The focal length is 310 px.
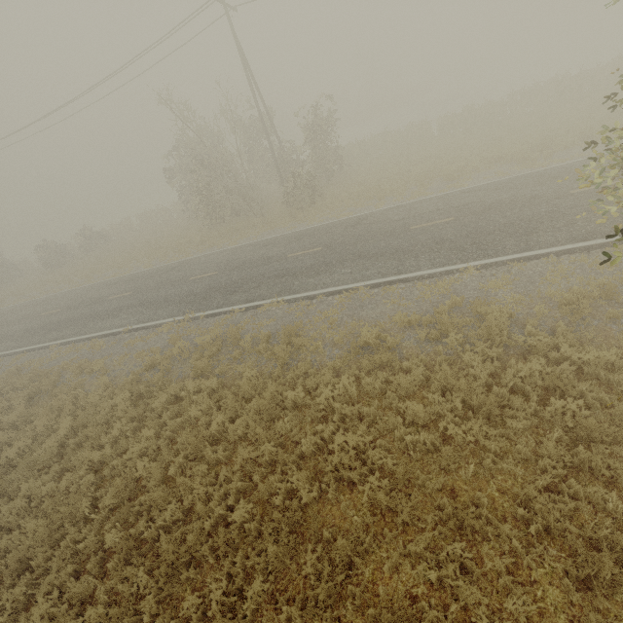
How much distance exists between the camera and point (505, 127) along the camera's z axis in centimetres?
2178

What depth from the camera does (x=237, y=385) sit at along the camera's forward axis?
9672 mm

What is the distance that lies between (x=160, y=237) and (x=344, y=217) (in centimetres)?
1842

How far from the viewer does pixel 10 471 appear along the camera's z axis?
9.57 metres

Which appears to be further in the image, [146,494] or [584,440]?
[146,494]

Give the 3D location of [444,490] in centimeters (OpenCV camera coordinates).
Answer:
(244, 328, 572)

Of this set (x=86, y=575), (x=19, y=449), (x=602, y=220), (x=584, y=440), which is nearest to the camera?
(x=584, y=440)

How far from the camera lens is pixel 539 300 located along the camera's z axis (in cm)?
840

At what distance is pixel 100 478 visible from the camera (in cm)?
839

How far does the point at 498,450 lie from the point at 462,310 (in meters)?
4.32

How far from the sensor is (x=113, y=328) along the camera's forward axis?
15.3m

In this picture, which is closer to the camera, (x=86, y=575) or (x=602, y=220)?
(x=86, y=575)

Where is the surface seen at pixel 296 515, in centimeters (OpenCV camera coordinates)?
(-29, 387, 591)

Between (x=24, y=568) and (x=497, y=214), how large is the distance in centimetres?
1742

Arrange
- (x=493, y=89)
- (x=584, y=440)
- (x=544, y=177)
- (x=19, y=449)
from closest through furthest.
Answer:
(x=584, y=440) → (x=19, y=449) → (x=544, y=177) → (x=493, y=89)

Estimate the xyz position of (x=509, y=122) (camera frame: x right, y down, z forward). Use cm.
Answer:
(1387, -1326, 2181)

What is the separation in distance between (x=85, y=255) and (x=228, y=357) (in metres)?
30.7

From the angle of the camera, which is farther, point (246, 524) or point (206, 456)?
point (206, 456)

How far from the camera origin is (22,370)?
49.5ft

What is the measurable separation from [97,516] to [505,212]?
16.0 meters

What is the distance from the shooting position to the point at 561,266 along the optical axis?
9.03 meters

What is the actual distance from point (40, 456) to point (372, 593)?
32.3ft
